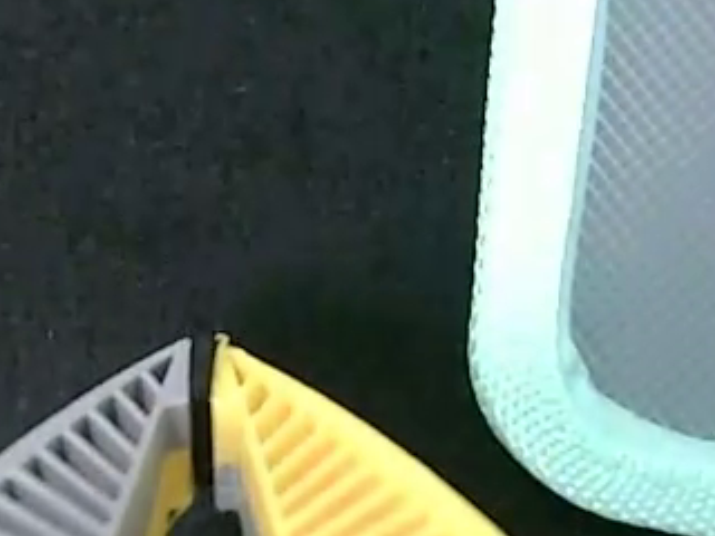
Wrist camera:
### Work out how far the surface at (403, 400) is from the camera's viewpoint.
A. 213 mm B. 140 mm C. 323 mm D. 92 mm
B

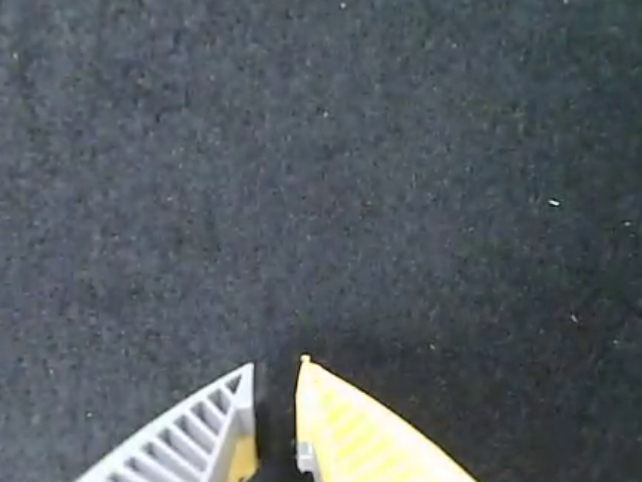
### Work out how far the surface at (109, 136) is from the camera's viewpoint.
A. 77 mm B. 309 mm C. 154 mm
C

